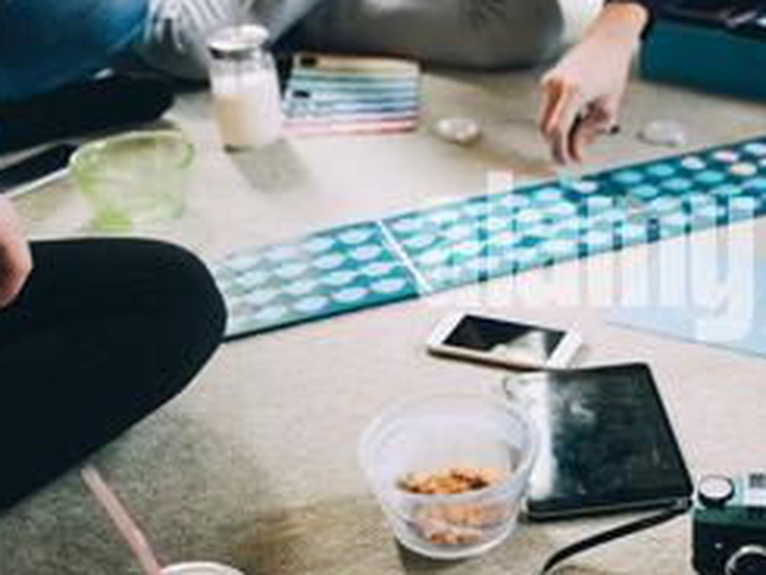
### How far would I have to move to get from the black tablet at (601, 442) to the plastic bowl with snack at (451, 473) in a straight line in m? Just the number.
0.15

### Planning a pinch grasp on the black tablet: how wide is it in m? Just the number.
0.18

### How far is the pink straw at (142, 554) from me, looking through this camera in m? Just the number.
1.46

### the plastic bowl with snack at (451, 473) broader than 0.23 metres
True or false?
False.

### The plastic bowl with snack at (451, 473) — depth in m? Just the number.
1.66

